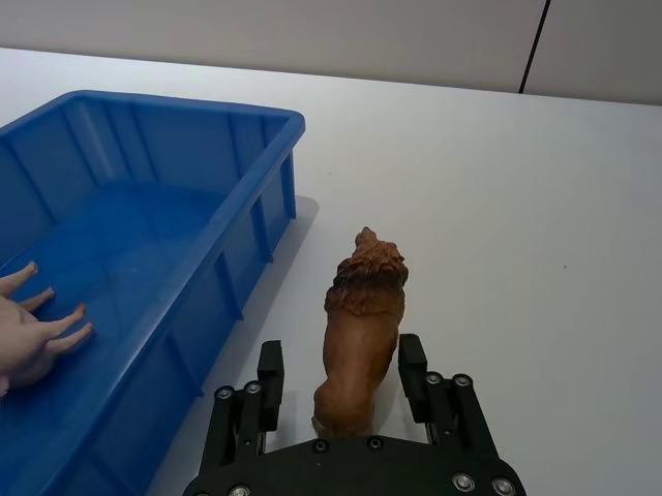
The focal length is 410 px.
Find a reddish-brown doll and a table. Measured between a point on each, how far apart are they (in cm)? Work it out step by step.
Reddish-brown doll: pixel (362, 300), depth: about 16.4 cm
Table: pixel (497, 176), depth: about 33.7 cm
Difference in the image plane: about 15.0 cm
Depth difference = 33.7 - 16.4 = 17.3 cm
Total distance = sqrt(difference in the image plane^2 + depth difference^2) = sqrt(15.0^2 + 17.3^2) = 22.9 cm
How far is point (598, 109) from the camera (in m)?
0.424
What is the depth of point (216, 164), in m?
0.293
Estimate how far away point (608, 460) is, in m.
0.174
